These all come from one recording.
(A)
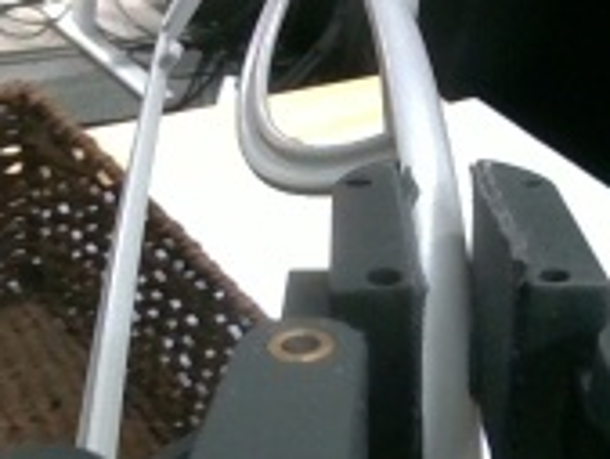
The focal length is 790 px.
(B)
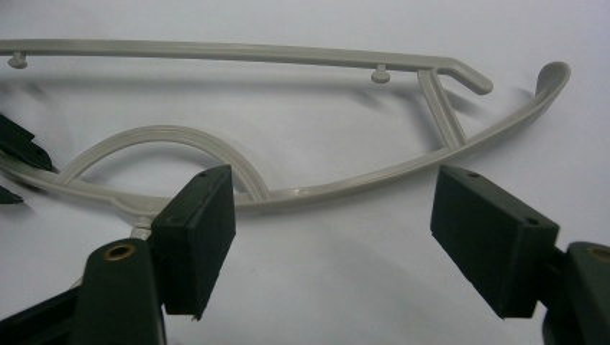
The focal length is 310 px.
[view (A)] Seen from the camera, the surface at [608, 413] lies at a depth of 7.2 cm.
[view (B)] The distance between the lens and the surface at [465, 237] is 8.5 cm.
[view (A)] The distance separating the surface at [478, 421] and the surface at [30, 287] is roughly 38.4 cm.
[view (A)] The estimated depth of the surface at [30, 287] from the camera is 44.0 cm.
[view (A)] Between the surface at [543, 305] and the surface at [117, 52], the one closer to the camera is the surface at [543, 305].
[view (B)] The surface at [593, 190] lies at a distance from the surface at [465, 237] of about 12.7 cm.
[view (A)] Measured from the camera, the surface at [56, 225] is 40.1 cm away.
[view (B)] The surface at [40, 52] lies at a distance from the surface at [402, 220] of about 25.2 cm.
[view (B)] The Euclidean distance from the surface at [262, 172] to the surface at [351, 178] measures 5.0 cm.
